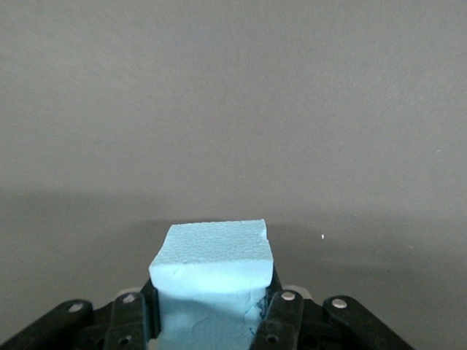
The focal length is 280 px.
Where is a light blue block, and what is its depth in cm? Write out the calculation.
Location: (211, 267)
Opposite edges: (153, 285), (268, 285)
Span in the image = 268 − 153 = 115 px
Actual span ≈ 5.2 cm
Distance from the camera = focal length × actual span ÷ span in the image = 280 × 5.2 ÷ 115 = 12.7 cm
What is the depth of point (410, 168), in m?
0.224
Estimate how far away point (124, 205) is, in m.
0.227
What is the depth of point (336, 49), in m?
0.214
